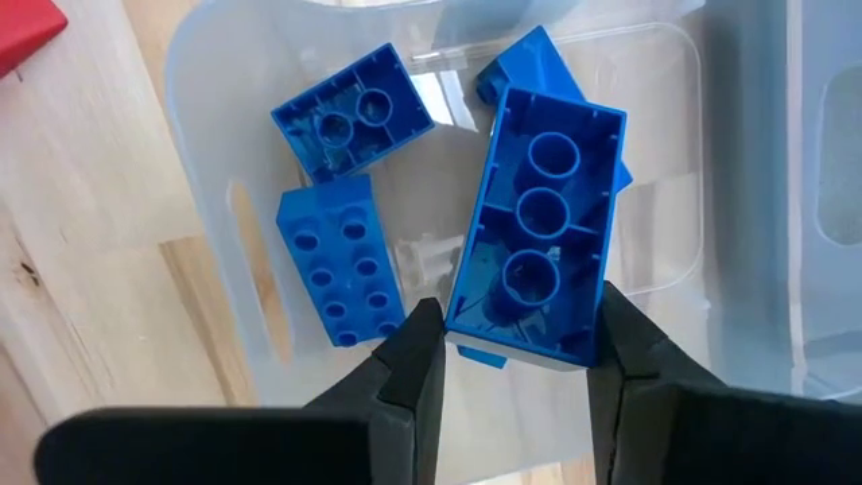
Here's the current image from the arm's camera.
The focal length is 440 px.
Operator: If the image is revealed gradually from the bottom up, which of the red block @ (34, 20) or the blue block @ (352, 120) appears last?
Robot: the red block
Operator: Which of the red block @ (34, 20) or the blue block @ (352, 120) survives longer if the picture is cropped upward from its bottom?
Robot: the red block
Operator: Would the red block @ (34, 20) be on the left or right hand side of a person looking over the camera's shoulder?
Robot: left
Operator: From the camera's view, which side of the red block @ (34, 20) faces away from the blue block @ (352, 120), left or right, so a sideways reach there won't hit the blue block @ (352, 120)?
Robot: left
